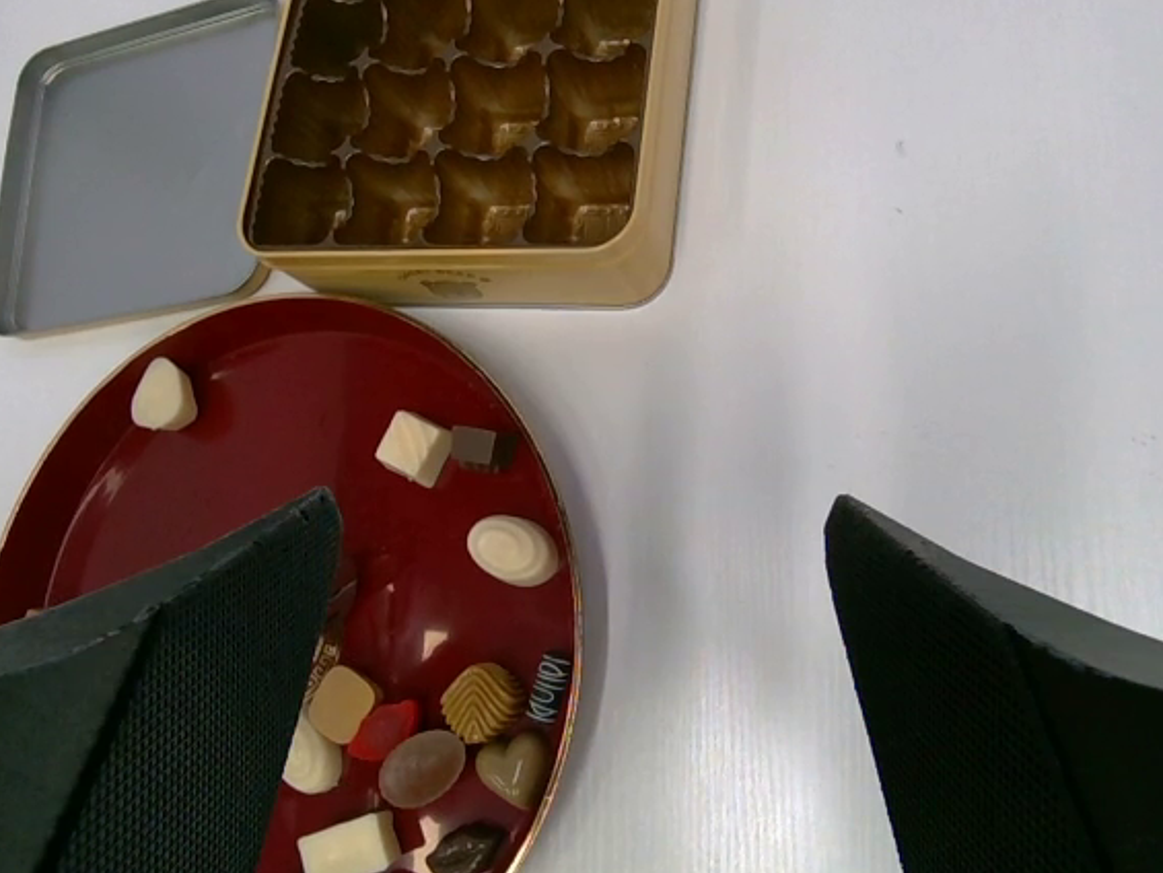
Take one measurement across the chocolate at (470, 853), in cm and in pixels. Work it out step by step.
Actual span ≈ 1.9 cm
Edge pixels: (451, 834), (487, 870)
Span in the image = √((487 − 451)² + (870 − 834)²) = 51 px
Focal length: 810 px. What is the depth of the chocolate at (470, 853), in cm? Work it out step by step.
Depth = focal length × actual span ÷ span in the image = 810 × 1.9 ÷ 51 = 30.2 cm
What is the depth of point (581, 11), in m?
0.35
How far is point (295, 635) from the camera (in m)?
0.13
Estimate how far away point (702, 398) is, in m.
0.33
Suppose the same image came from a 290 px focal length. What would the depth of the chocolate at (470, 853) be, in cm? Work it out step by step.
Depth = focal length × actual span ÷ span in the image = 290 × 1.9 ÷ 51 = 10.8 cm
